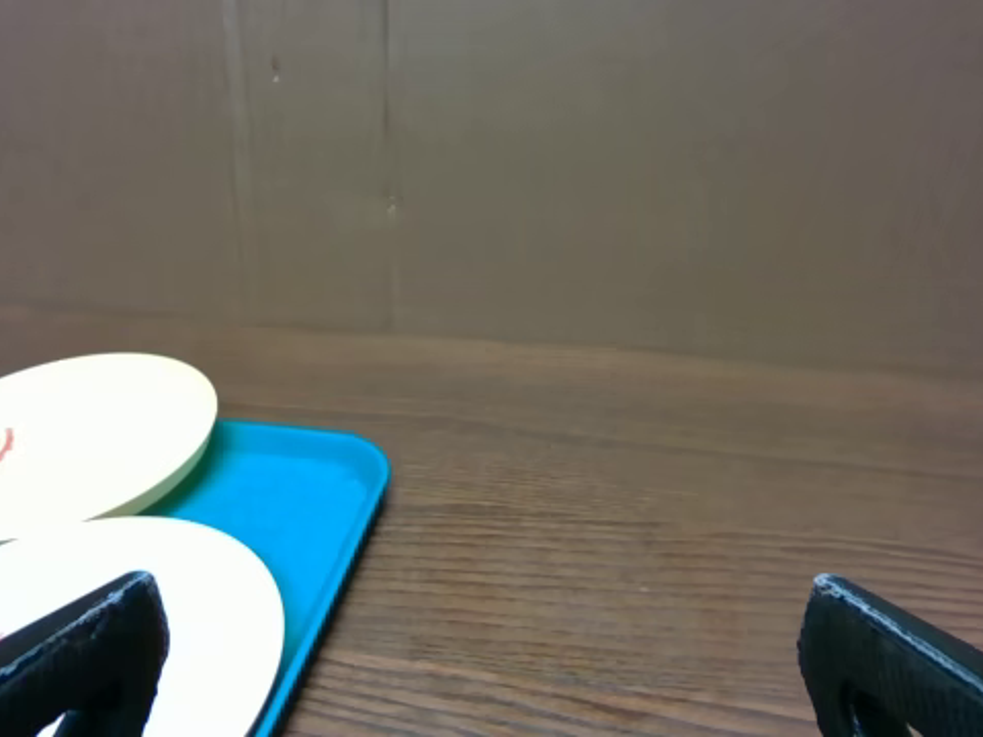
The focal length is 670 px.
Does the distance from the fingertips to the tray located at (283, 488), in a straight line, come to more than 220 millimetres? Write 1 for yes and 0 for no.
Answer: 1
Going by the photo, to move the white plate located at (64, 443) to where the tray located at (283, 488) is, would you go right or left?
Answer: Right.
